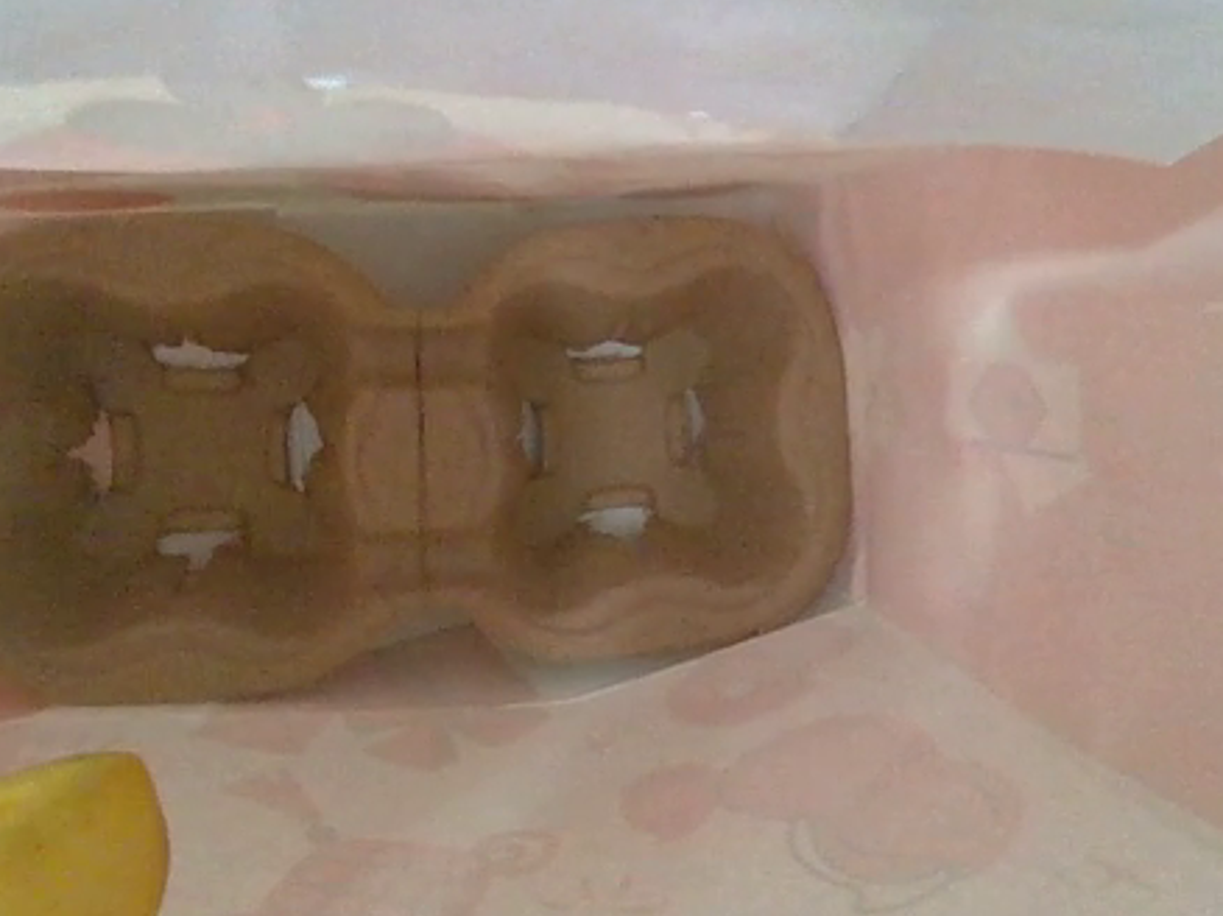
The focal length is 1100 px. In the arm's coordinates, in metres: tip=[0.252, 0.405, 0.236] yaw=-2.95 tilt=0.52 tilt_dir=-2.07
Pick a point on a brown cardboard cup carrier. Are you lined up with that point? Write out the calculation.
Brown cardboard cup carrier: pixel (369, 445)
Where the gripper would land: (440, 496)
Offset right in the image ≈ -0.016 m
Offset up in the image ≈ 0.013 m
Image right, in the arm's axes = (cos(yaw), sin(yaw)) = (cos(-2.95), sin(-2.95)) = (-0.982, -0.190)
Image up, in the arm's axes = (-sin(yaw), cos(yaw)) = (0.190, -0.982)
Move = offset right × image right + offset up × image up = -0.016 × (-0.982, -0.190) + 0.013 × (0.190, -0.982) = (0.018, -0.010) m
New position = tip + move = (0.252, 0.405) + (0.018, -0.010) = (0.270, 0.395) m
Distance to move = √(0.018² + (-0.010)²) = 0.021 m
Lined up (within 0.02 m)? 0.021 ≥ 0.02, so no
